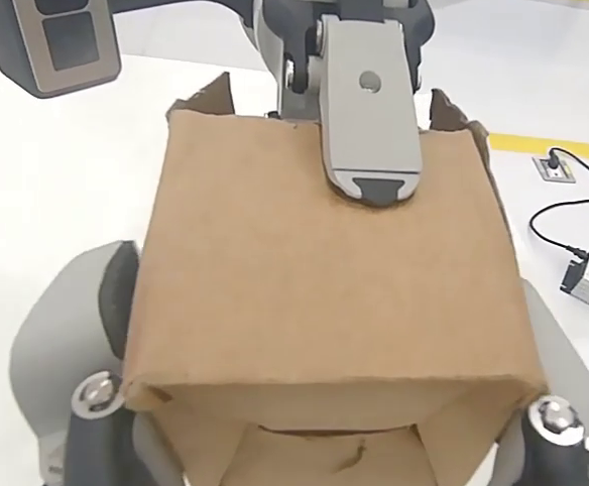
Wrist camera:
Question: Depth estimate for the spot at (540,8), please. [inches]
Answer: About 104 inches.

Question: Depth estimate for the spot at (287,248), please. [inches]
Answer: About 4 inches.

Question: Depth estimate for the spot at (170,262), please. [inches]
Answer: About 4 inches.

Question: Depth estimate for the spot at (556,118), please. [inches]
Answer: About 73 inches.

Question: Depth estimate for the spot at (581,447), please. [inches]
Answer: About 3 inches.

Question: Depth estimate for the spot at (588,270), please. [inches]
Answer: About 46 inches.

